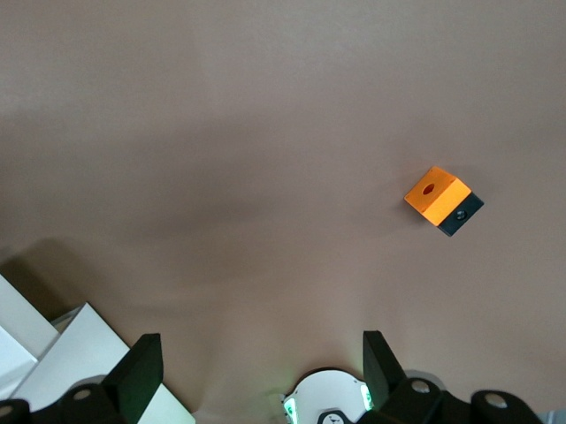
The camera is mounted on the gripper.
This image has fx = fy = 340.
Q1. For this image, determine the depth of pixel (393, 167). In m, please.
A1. It's about 0.553 metres away.

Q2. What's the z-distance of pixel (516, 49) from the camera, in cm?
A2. Maybe 49.5 centimetres.

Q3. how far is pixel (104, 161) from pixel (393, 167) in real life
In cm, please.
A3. Looks like 45.3 centimetres.

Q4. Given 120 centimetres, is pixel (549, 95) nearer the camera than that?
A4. Yes

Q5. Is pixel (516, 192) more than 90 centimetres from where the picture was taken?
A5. No

